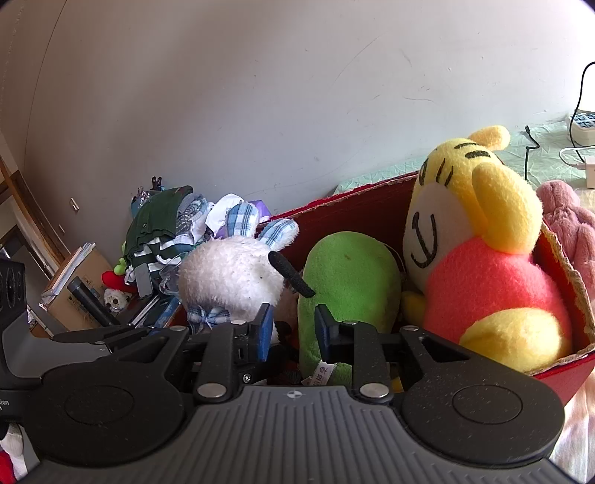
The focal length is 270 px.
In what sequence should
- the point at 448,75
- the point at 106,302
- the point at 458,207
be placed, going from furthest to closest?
the point at 106,302 → the point at 448,75 → the point at 458,207

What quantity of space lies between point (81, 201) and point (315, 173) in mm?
1346

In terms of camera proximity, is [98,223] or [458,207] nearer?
[458,207]

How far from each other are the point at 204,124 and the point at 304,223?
1.860 ft

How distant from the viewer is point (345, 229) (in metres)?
0.265

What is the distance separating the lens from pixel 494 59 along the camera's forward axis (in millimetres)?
354

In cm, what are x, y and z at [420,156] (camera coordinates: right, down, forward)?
(27.6, -18.9, 55.1)

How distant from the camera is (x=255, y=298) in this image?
0.172 metres

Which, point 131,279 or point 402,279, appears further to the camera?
point 131,279

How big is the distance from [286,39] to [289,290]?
55.6cm

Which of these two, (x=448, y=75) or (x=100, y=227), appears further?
(x=100, y=227)

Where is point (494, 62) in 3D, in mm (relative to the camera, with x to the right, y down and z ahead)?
(397, -359, 359)

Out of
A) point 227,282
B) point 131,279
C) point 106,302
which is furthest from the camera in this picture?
point 106,302

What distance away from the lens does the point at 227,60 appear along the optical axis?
0.550 meters

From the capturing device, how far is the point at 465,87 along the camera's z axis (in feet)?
1.383

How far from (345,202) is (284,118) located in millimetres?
445

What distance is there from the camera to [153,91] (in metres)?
0.656

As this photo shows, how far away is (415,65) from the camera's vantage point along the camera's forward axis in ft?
1.428

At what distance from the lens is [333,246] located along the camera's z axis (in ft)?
0.621

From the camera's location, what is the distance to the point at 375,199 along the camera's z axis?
237mm

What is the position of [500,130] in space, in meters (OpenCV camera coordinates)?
(0.127, -0.069, 0.127)

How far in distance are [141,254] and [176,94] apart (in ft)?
1.465

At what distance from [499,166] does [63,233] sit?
2459mm
